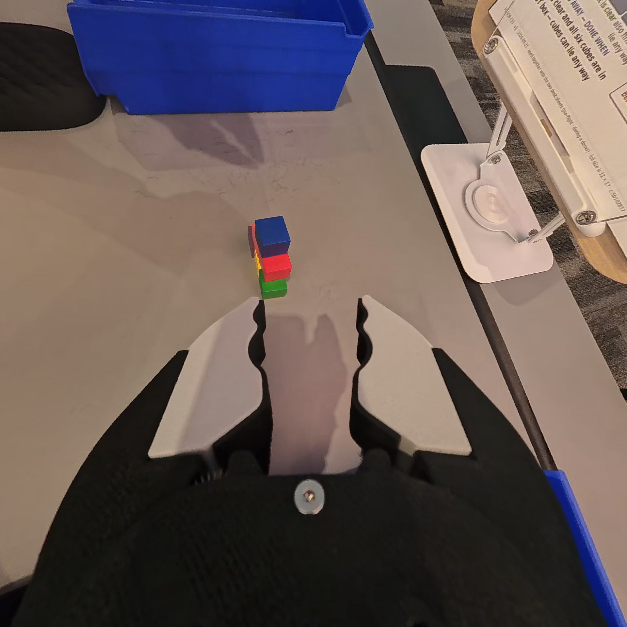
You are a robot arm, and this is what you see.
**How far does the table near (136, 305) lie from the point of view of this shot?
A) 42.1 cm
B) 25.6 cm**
B)

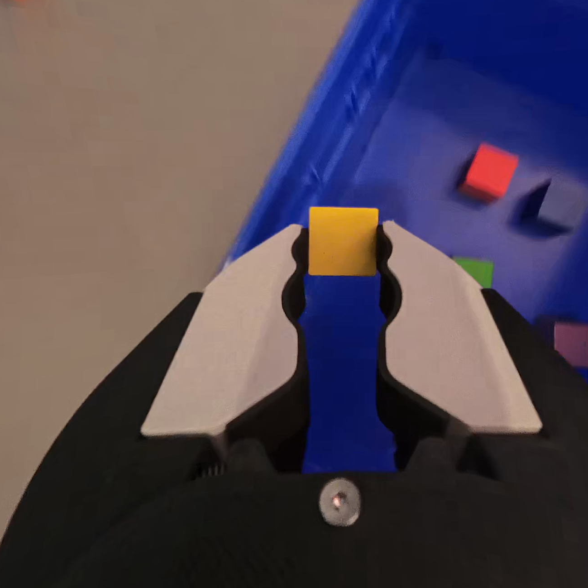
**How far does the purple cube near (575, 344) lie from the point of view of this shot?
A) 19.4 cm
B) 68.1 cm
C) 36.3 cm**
A)

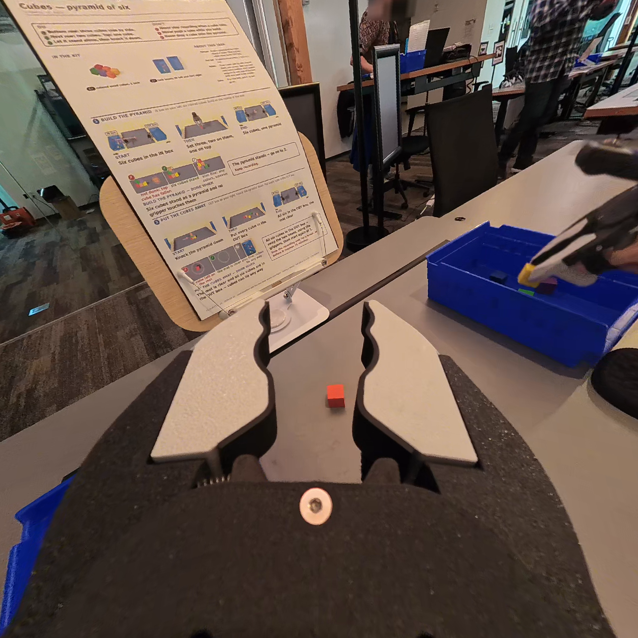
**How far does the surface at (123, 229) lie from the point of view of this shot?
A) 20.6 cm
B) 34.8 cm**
B)

